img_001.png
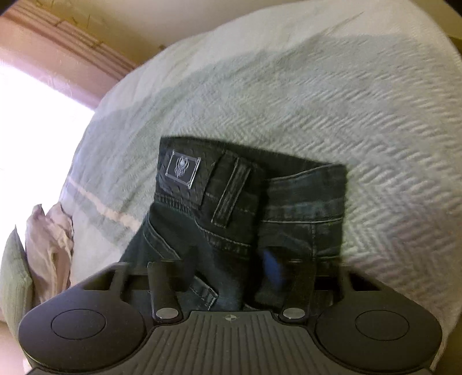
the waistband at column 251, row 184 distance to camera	16.5 centimetres
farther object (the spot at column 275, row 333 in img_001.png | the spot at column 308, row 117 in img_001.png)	the spot at column 308, row 117 in img_001.png
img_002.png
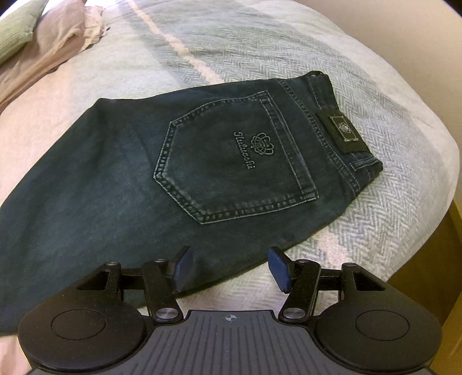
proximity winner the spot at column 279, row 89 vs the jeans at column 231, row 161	the jeans at column 231, row 161
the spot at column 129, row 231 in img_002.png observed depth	18.8 centimetres
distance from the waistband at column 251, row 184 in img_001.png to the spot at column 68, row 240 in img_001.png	68.3 centimetres
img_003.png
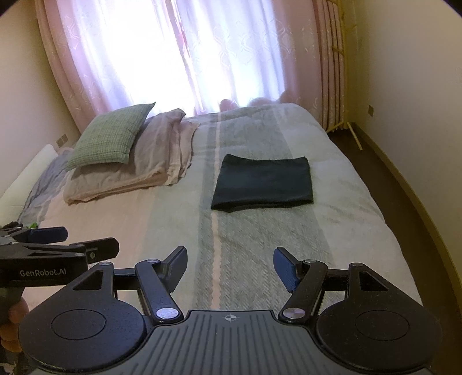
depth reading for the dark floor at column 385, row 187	133.4 centimetres
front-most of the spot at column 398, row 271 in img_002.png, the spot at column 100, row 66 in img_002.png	the spot at column 398, row 271 in img_002.png
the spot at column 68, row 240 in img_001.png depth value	54.8 centimetres
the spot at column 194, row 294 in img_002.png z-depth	17.7 centimetres
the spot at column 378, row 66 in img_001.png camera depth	12.0 centimetres
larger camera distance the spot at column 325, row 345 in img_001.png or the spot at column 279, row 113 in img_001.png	the spot at column 279, row 113 in img_001.png
